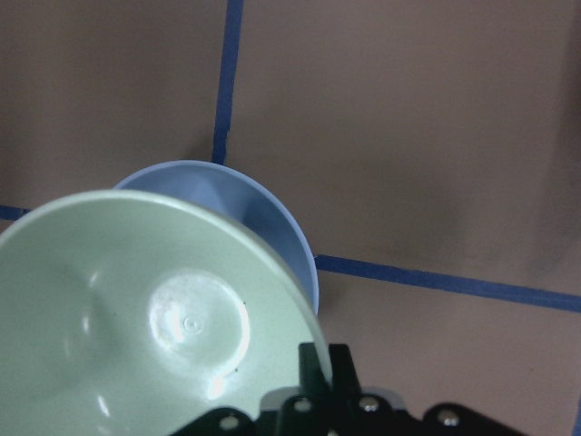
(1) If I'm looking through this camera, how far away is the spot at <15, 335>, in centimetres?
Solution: about 16.0 cm
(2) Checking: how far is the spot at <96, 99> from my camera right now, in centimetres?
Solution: about 27.3 cm
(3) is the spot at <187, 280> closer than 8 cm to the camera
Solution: no
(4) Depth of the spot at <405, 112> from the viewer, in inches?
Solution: about 9.7 in
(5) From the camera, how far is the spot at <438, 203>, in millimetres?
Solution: about 249 mm
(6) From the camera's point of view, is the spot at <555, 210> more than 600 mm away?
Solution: no
